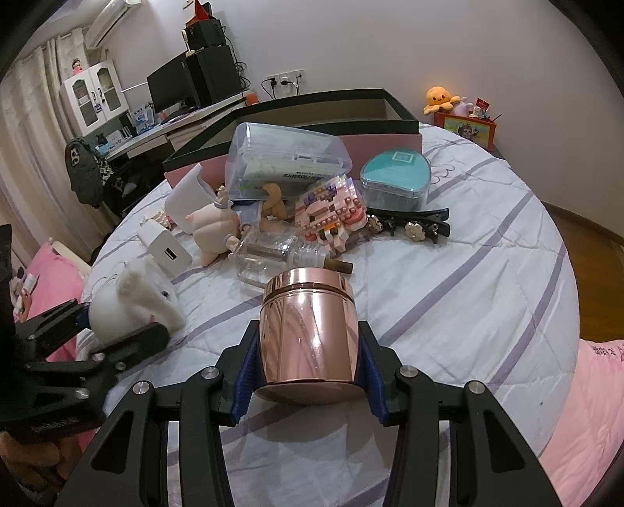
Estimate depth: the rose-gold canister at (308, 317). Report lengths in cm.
9.0 centimeters
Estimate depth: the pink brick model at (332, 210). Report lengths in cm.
15.6 centimeters
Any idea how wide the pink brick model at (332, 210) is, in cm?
4.4 centimeters
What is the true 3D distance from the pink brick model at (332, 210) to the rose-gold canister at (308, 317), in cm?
8.9 centimeters
